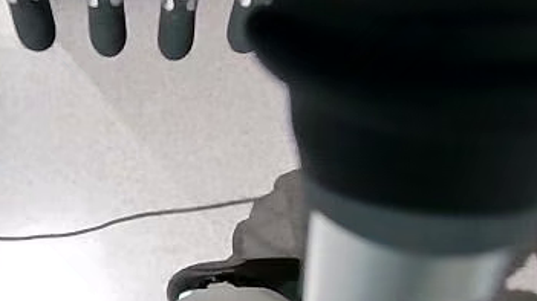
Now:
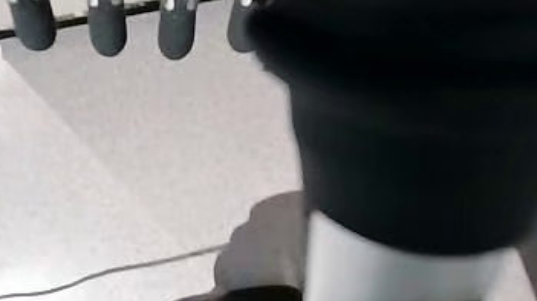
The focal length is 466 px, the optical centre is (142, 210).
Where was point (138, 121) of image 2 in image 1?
[166, 83]
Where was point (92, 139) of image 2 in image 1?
[119, 100]
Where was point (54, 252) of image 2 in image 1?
[76, 211]
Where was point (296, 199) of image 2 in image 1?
hidden
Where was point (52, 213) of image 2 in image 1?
[76, 172]
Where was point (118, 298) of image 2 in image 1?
[135, 259]
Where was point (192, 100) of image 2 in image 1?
[222, 64]
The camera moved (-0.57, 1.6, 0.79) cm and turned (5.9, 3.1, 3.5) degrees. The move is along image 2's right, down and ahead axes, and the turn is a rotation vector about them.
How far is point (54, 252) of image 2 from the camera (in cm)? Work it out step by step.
Same point in image 1: (76, 211)
Lens distortion: small
With the camera's turn undone = (76, 211) rotated by (-5.9, -3.1, -3.5) degrees = (51, 264)
Shift in y = 264 - 252 = 12 px
Pixels from centre = 264 - 210 = 54 px
Depth = (focal length × move down - pixels from centre × move ahead) / shift = (466 × 1.6 - 54 × 0.79) / 12 = (745.6 - 42.66) / 12 = 702.94 / 12 = 58.6 cm
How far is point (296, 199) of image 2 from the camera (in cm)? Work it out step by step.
Same point in image 1: hidden, so can't triangulate
Estimated depth ≈ 59.0 cm
